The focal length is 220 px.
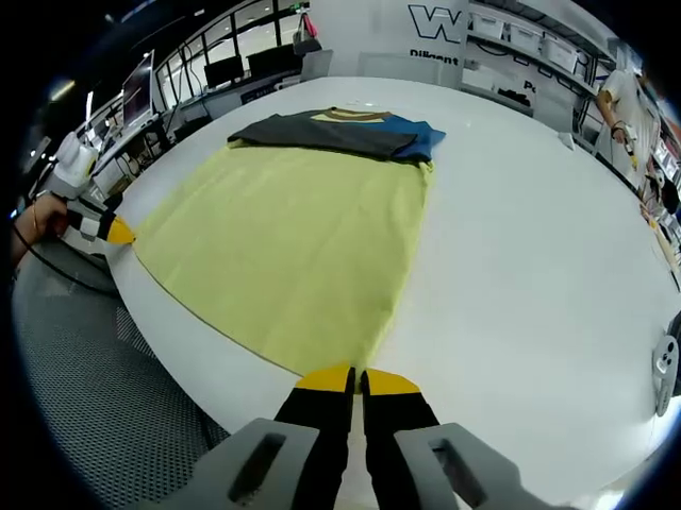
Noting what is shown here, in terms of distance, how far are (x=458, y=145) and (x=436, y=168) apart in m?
0.112

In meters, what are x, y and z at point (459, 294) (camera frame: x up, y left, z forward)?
(-0.020, -0.075, 0.146)

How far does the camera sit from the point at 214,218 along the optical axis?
8.69 inches

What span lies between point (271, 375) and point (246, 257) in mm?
102

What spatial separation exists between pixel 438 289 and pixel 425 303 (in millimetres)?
16

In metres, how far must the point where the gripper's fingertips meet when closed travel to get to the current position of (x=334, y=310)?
0.038

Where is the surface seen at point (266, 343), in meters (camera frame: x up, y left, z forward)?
(-0.052, 0.058, 0.136)

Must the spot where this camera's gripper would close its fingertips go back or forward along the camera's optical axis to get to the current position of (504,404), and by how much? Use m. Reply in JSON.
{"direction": "back", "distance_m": 0.033}

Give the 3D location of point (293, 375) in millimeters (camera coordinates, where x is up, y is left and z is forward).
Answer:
(-67, 37, 123)

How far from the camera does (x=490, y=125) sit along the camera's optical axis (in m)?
0.389

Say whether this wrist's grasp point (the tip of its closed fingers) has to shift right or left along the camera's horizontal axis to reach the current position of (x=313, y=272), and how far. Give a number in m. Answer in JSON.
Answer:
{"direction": "left", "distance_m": 0.040}

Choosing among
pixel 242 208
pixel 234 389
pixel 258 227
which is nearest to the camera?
pixel 234 389

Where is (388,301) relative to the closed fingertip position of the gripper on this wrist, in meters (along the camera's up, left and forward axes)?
(0.032, -0.012, 0.018)

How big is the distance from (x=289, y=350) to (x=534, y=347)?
16.9 centimetres

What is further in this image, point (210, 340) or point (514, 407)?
point (210, 340)

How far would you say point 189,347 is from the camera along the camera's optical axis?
0.443 ft

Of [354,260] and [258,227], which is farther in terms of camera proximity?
[258,227]

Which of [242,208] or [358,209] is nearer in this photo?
[358,209]

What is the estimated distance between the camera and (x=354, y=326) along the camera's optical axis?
0.445ft

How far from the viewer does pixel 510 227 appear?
18.0 centimetres

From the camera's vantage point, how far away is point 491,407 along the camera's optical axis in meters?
0.096

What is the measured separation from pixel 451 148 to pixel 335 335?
12.75 inches

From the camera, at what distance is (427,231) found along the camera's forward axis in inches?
7.30

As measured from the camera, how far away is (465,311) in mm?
137

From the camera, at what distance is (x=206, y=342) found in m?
0.138

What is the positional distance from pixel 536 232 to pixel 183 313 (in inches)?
13.86

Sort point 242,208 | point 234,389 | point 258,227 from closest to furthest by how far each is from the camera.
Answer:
point 234,389 → point 258,227 → point 242,208
